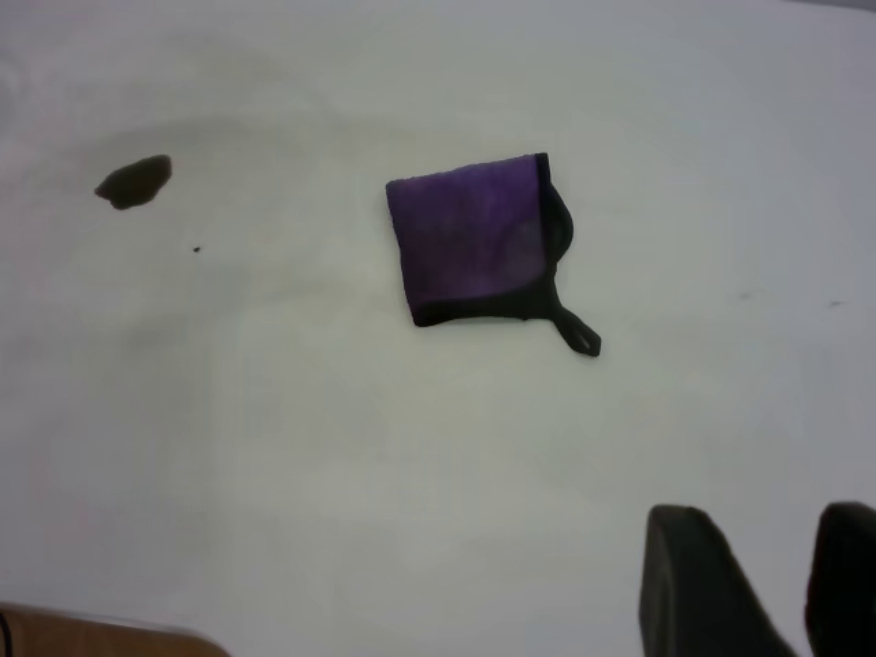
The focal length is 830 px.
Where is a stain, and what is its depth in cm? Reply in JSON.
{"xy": [132, 185], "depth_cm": 59.6}
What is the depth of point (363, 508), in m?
0.48
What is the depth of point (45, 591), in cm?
46.0
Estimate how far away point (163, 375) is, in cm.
52.4
